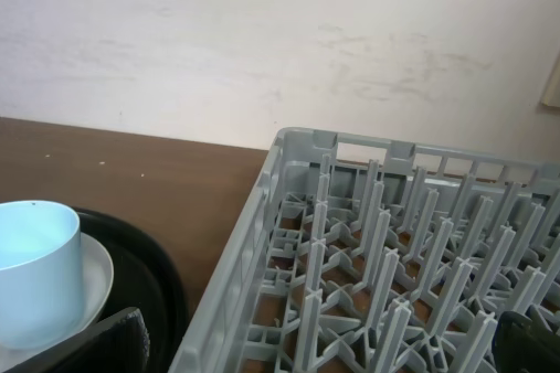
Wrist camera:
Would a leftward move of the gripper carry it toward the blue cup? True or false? true
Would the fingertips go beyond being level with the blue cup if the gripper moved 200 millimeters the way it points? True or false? true
